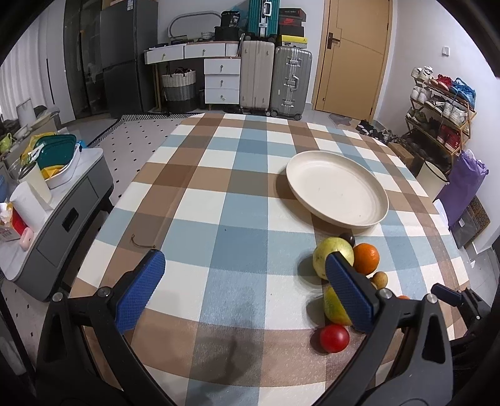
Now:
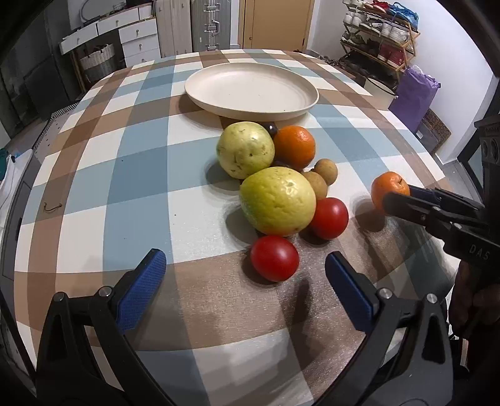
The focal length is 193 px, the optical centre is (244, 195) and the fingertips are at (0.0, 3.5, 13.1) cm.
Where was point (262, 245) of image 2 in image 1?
[330, 330]
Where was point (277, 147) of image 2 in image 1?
[355, 261]
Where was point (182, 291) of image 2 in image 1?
[265, 348]
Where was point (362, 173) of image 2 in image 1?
[403, 280]
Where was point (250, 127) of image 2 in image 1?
[344, 247]
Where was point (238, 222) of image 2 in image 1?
[315, 309]
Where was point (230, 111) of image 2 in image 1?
[323, 215]
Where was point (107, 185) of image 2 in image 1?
[209, 249]
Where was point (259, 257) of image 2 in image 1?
[325, 336]
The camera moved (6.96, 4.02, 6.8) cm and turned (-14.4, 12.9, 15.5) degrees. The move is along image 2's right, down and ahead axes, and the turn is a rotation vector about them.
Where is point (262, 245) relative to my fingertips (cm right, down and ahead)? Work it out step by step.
Match in image 1: (330, 330)
Lens distortion: too large to triangulate
Depth by eye ≈ 13.4 cm
Right of the camera = (x − centre x) × depth / focal length = (262 − 244) × 13.4 / 193 = 1.2 cm
Down from the camera = (y − centre y) × depth / focal length = (245 − 195) × 13.4 / 193 = 3.5 cm
Offset = (right, down, depth) − fingertips = (1.2, 3.5, 13.4) − (0.0, 3.5, 13.1) = (1.2, 0.0, 0.3) cm
If I closed now, would that point be between the fingertips? yes
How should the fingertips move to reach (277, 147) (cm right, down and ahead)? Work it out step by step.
Match in image 1: (355, 261)
Lens distortion: too large to triangulate
Depth by eye ≈ 19.1 cm
Right of the camera ≈ 3.4 cm
Down from the camera ≈ -4.9 cm
Offset = (right, down, depth) − fingertips = (3.4, -4.9, 19.1) − (0.0, 3.5, 13.1) = (3.4, -8.4, 6.0) cm
If I closed now, would that point be between the fingertips? no
